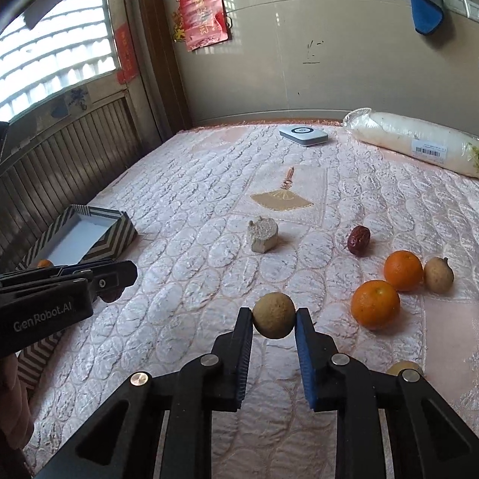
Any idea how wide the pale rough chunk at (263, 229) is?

1.0 inches.

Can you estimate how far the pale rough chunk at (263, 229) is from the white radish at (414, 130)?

11.8 inches.

